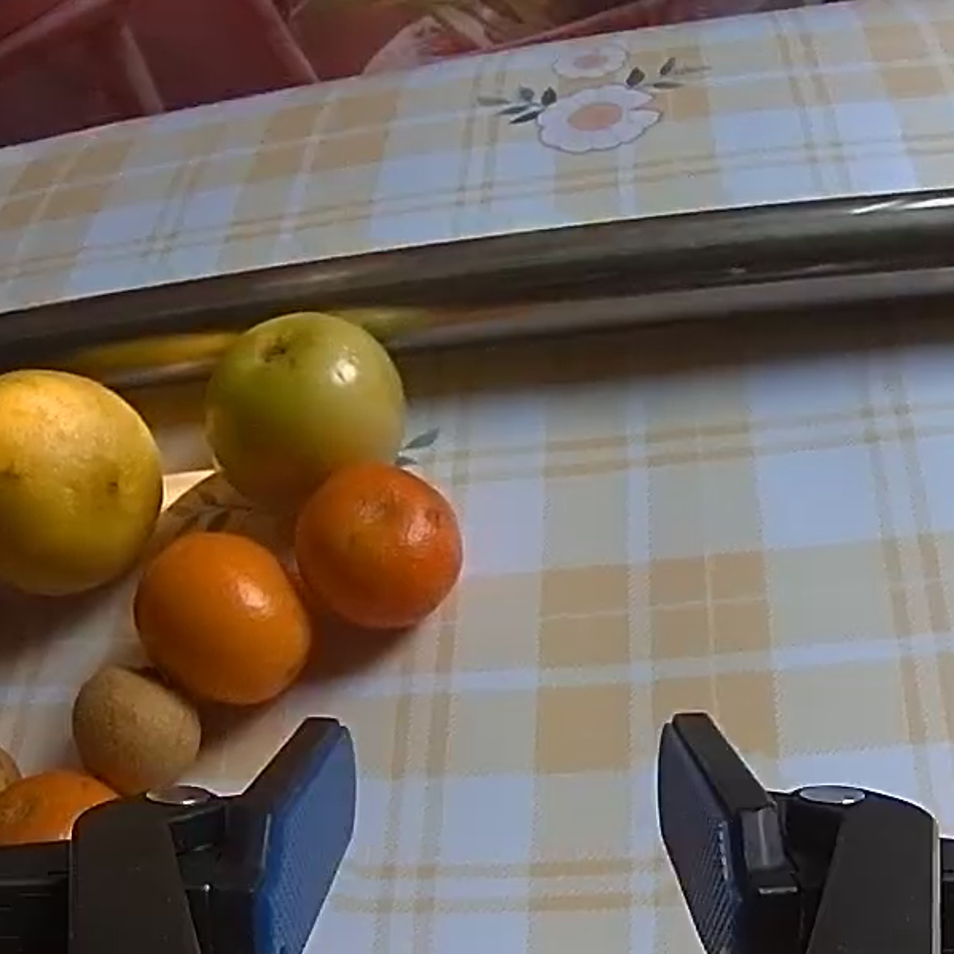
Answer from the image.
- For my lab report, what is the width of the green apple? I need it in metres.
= 0.047
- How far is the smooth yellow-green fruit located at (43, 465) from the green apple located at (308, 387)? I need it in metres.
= 0.062
